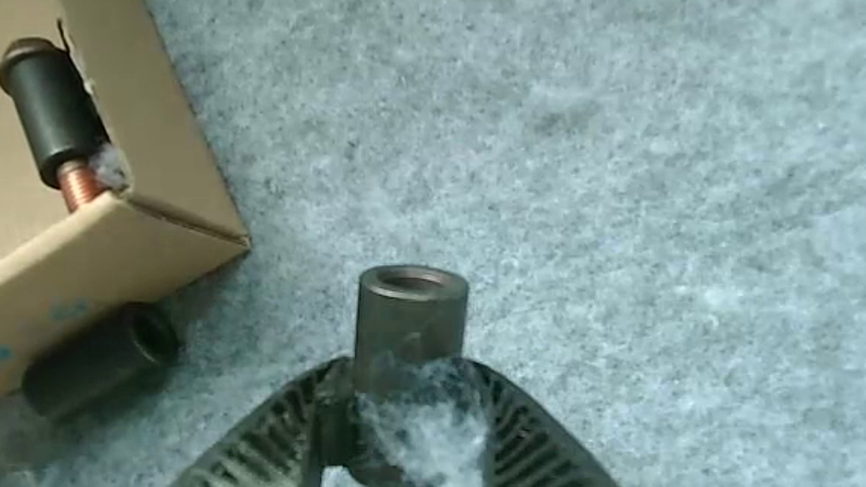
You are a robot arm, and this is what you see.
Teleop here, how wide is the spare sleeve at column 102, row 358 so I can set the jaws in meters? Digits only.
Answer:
0.017
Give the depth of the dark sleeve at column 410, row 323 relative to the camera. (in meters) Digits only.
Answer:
0.107
